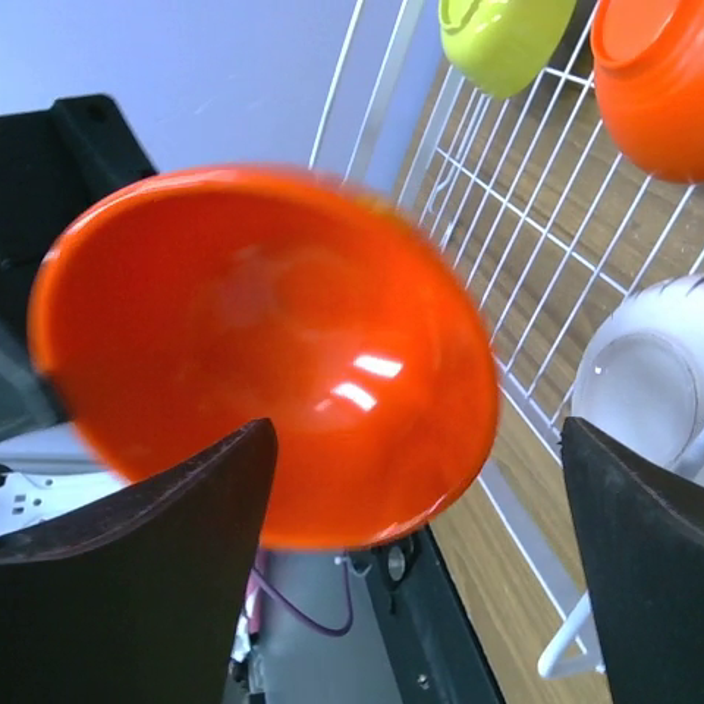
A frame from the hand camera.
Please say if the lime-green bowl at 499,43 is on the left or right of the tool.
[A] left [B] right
B
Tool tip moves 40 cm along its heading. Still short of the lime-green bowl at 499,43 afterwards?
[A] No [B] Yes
A
